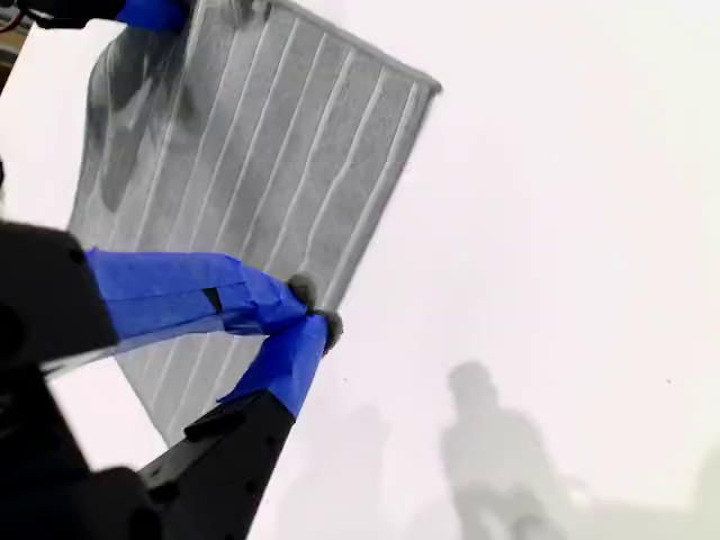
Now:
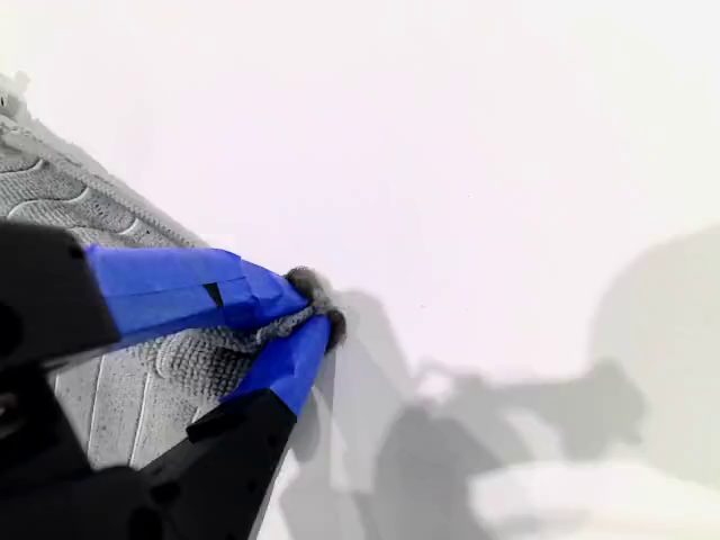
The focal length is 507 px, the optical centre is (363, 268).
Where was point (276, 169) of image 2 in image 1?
[431, 152]
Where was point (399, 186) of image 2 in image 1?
[505, 173]
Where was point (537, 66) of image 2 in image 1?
[601, 119]
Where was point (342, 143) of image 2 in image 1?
[477, 143]
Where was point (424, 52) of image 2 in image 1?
[539, 100]
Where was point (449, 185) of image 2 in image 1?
[534, 177]
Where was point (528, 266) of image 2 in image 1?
[569, 231]
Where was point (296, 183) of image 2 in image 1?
[441, 163]
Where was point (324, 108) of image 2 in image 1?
[472, 121]
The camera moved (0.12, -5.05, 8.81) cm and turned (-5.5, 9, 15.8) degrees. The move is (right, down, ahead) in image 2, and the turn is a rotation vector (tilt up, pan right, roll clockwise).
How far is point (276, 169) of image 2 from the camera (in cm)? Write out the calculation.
Match in image 1: (431, 152)
Lens distortion: small
Without the rotation = (431, 152) rotated by (5.5, -9, -15.8) degrees = (311, 97)
Shift in y = 97 - 169 = -72 px
Pixels from centre = 97 - 268 = -171 px
Depth = (focal length * move down - pixels from centre * move ahead) / shift = (507 * (-5.05) - (-171) * 8.81) / (-72) = (-2560.35 - (-1506.51)) / (-72) = -1053.84 / (-72) = 14.6 cm
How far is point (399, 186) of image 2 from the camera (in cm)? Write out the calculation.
Match in image 1: (505, 173)
Lens distortion: small
Without the rotation = (505, 173) rotated by (5.5, -9, -15.8) degrees = (388, 101)
Shift in y = 101 - 186 = -85 px
Pixels from centre = 101 - 268 = -167 px
Depth = (focal length * move down - pixels from centre * move ahead) / shift = (507 * (-5.05) - (-167) * 8.81) / (-85) = (-2560.35 - (-1471.27)) / (-85) = -1089.08 / (-85) = 12.8 cm
